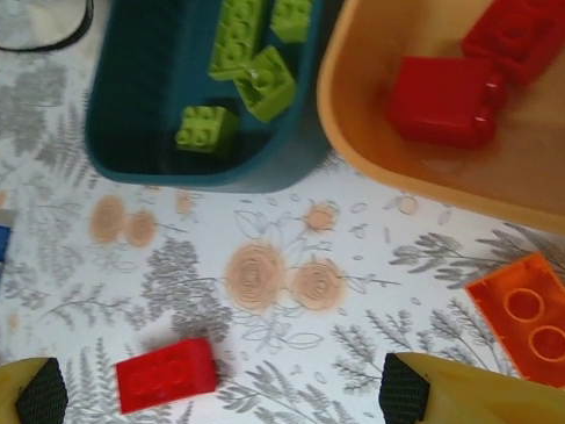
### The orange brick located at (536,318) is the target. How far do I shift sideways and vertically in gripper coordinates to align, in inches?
4.9in right and 1.7in down

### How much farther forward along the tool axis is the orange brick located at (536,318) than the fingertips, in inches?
2.7in

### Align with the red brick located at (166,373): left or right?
left

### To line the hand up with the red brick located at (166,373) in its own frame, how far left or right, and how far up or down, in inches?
1.2in left and 5.3in down

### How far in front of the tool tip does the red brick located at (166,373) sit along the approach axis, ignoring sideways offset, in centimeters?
13.3cm

